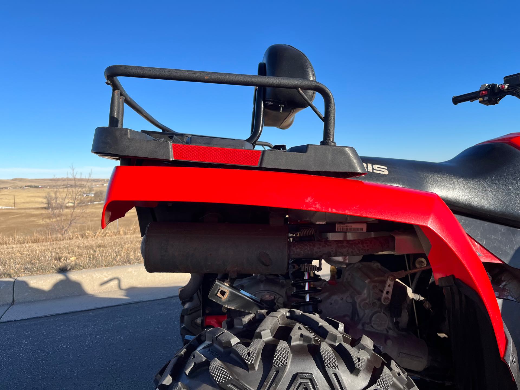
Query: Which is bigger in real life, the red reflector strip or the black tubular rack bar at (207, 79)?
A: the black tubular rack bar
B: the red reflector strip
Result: A
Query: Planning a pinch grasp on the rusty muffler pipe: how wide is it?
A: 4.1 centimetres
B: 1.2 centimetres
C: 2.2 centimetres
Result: A
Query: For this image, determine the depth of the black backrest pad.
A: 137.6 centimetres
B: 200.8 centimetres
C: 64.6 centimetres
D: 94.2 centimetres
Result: A
